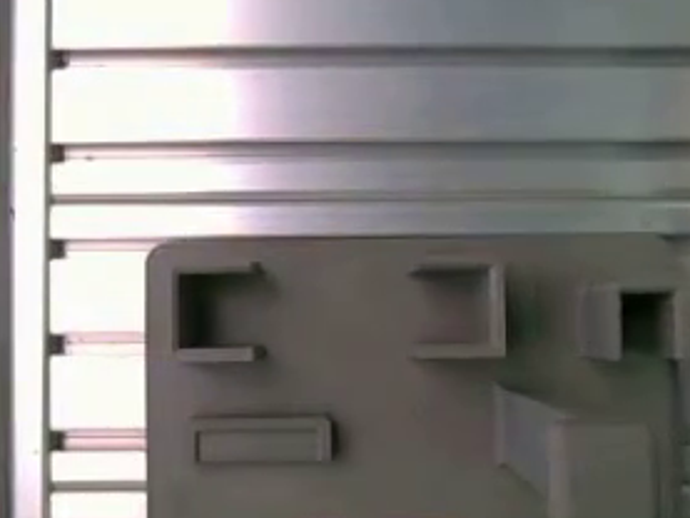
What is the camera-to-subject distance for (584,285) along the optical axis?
40.7 cm

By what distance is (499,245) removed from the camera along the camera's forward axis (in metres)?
0.41

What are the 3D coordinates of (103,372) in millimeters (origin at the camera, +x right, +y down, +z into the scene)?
(-100, 47, 410)

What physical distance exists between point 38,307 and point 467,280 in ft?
0.58

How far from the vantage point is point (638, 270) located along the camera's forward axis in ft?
1.34

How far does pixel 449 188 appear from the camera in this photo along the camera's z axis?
0.42 metres

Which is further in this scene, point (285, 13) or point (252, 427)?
point (285, 13)

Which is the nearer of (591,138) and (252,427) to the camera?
(252,427)

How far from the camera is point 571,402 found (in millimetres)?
405

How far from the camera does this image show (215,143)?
41.6 centimetres

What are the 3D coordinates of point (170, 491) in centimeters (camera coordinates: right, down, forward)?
(-7.1, 9.4, 39.9)

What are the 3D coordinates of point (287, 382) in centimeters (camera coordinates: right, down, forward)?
(-2.3, 5.0, 40.3)

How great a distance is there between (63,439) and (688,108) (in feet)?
0.97

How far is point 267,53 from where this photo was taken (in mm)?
419

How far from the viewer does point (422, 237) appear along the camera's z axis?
1.356ft

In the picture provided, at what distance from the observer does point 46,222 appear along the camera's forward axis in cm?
41.4

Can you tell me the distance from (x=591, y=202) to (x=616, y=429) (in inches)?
6.61

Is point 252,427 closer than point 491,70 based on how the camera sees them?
Yes

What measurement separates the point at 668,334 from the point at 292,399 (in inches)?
5.88

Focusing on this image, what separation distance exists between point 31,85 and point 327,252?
143mm

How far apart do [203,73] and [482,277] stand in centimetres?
14.5
